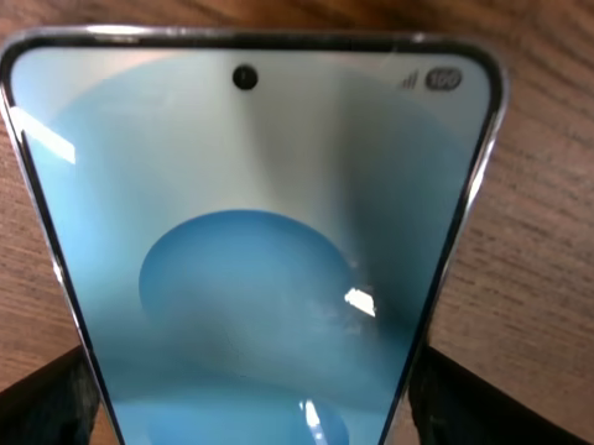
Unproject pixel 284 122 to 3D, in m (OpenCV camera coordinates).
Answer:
(-0.002, -0.015, 0.061)

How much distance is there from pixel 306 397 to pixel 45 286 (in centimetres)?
6.4

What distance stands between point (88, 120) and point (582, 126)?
0.079 m

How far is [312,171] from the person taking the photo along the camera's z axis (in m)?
0.065

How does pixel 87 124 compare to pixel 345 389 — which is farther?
pixel 345 389

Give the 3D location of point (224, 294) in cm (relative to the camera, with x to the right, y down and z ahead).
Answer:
(-1.4, 1.4, 7.6)

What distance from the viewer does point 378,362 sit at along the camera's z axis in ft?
0.299

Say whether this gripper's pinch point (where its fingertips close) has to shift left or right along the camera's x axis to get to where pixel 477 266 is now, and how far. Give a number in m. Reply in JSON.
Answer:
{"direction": "right", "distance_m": 0.045}

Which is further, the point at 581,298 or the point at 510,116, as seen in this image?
the point at 581,298

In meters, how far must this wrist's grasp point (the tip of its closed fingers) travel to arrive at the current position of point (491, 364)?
0.057

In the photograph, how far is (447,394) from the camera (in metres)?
0.080

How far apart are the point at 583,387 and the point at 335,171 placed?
0.093 m

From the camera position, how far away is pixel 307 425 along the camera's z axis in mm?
101

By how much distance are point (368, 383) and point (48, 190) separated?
78mm

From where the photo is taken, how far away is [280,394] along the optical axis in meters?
0.093

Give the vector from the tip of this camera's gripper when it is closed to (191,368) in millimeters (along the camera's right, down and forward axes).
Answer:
(-14, -2, -8)

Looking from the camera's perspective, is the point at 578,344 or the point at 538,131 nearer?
the point at 538,131

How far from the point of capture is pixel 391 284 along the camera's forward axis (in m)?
0.080

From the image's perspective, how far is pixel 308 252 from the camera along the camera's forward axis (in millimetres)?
73

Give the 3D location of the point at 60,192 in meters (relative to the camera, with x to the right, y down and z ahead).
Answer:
(-0.040, -0.005, 0.064)

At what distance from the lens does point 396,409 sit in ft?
0.335

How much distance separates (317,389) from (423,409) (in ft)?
0.077

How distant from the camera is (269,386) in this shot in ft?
0.298
